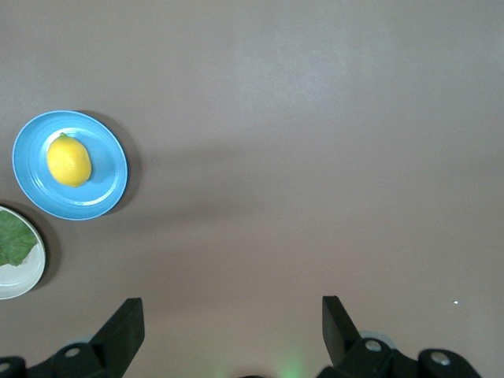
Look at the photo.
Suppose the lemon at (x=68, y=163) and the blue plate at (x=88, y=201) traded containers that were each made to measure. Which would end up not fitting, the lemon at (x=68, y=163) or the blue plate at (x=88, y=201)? the blue plate
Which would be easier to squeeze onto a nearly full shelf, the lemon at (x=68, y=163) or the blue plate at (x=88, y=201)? the lemon
